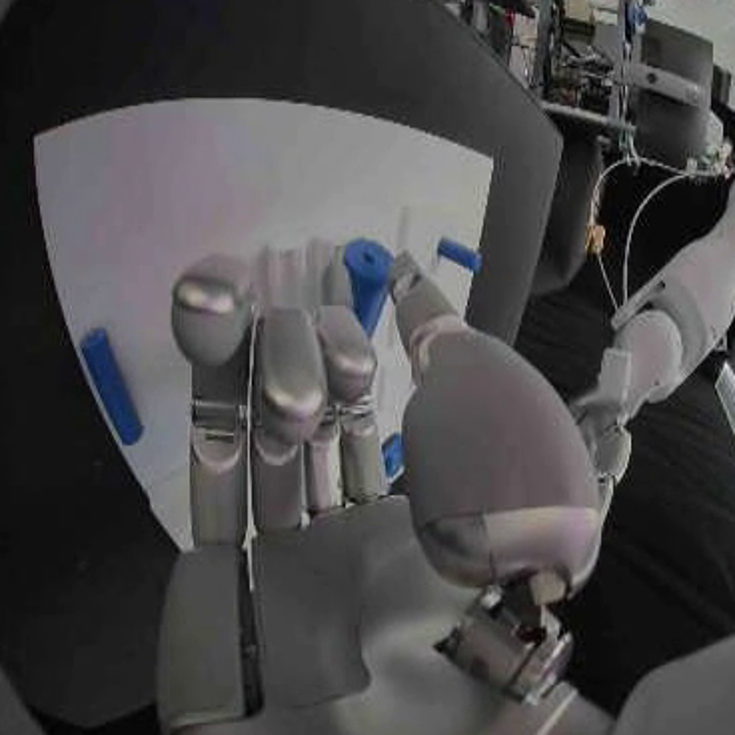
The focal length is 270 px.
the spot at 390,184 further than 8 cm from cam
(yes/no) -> yes
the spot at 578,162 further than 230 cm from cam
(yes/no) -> no
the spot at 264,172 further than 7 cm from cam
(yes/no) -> yes
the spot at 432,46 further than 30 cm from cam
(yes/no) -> no
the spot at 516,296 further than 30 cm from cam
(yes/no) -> yes
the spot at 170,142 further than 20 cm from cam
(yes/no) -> no
